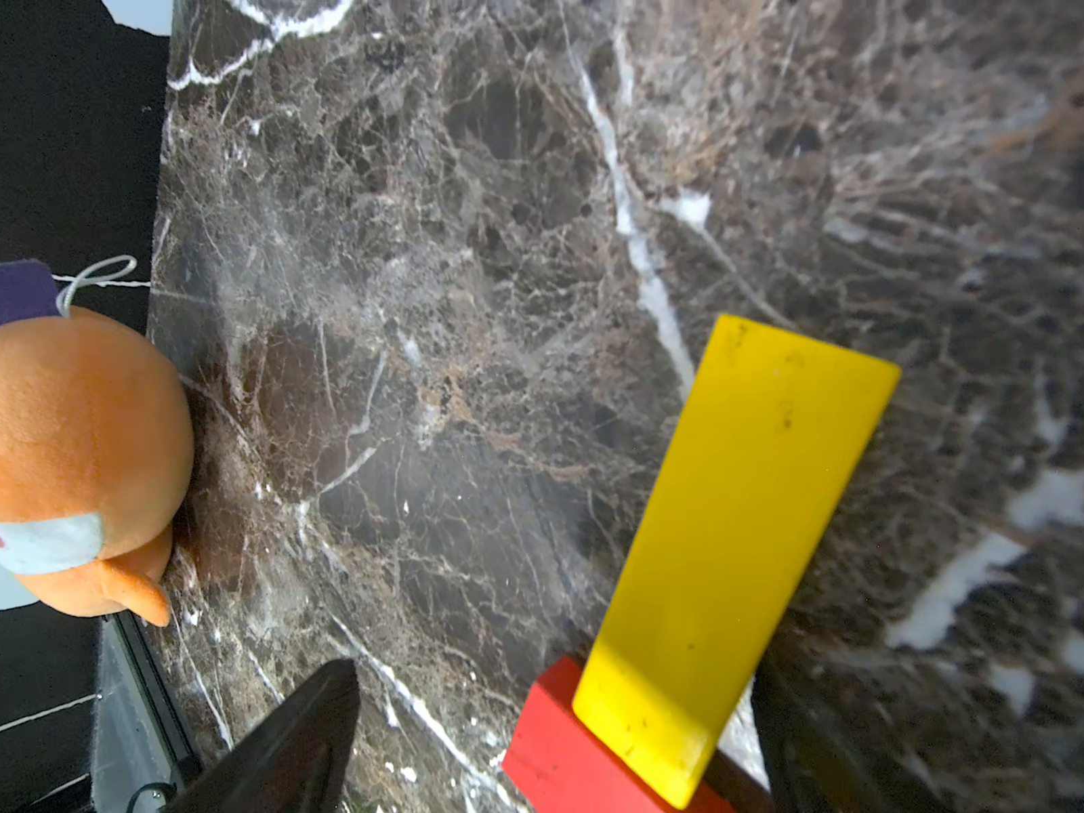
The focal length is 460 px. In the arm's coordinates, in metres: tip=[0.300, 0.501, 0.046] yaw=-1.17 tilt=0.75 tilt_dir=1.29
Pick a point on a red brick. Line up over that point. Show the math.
Red brick: pixel (554, 761)
Spot straight below the gripper: (583, 653)
Offset right in the image ≈ -0.009 m
Offset up in the image ≈ -0.028 m
Image right, in the arm's axes = (cos(yaw), sin(yaw)) = (cos(-1.17), sin(-1.17)) = (0.390, -0.921)
Image up, in the arm's axes = (-sin(yaw), cos(yaw)) = (0.921, 0.390)
Move = offset right × image right + offset up × image up = -0.009 × (0.390, -0.921) + (-0.028) × (0.921, 0.390) = (-0.029, -0.003) m
New position = tip + move = (0.300, 0.501) + (-0.029, -0.003) = (0.271, 0.498) m
Distance to move = √((-0.029)² + (-0.003)²) = 0.029 m
Lined up to begin with (within 0.02 m)? 0.029 ≥ 0.02, so no
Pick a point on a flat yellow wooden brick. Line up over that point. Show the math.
Flat yellow wooden brick: pixel (744, 534)
Spot straight below the gripper: (583, 653)
Offset right in the image ≈ 0.035 m
Offset up in the image ≈ 0.031 m
Image right, in the arm's axes = (cos(yaw), sin(yaw)) = (cos(-1.17), sin(-1.17)) = (0.390, -0.921)
Image up, in the arm's axes = (-sin(yaw), cos(yaw)) = (0.921, 0.390)
Move = offset right × image right + offset up × image up = 0.035 × (0.390, -0.921) + 0.031 × (0.921, 0.390) = (0.042, -0.020) m
New position = tip + move = (0.300, 0.501) + (0.042, -0.020) = (0.342, 0.481) m
Distance to move = √(0.042² + (-0.020)²) = 0.047 m
Lined up to begin with (within 0.02 m)? 0.047 ≥ 0.02, so no
